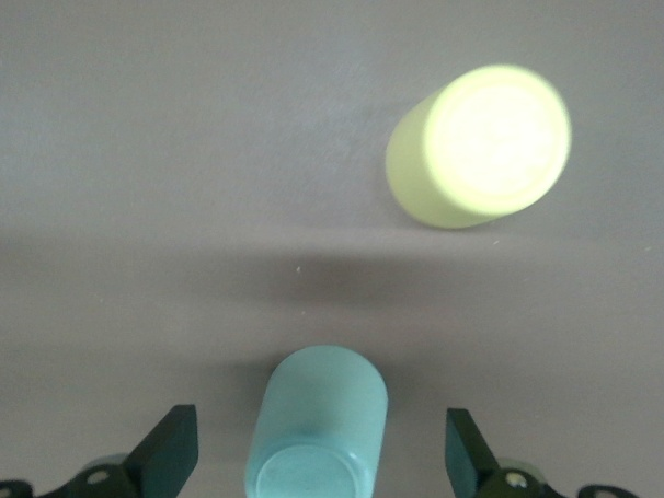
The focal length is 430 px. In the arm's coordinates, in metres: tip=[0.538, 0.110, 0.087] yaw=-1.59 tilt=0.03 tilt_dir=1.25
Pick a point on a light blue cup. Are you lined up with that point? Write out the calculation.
Light blue cup: pixel (320, 427)
Spot straight below the gripper: (337, 356)
Gap right in the picture ~ -0.004 m
Gap up in the picture ~ -0.010 m
Picture right, in the arm's axes = (cos(yaw), sin(yaw)) = (cos(-1.59), sin(-1.59)) = (-0.019, -1.000)
Picture up, in the arm's axes = (-sin(yaw), cos(yaw)) = (1.000, -0.019)
Move = gap right * picture right + gap up * picture up = -0.004 * (-0.019, -1.000) + (-0.010) * (1.000, -0.019) = (-0.010, 0.004) m
Goal = tip + move = (0.538, 0.110) + (-0.010, 0.004) = (0.528, 0.114) m
Length of the move = sqrt((-0.010)**2 + 0.004**2) = 0.011 m
Lined up (within 0.02 m)? 0.011 < 0.02, so yes
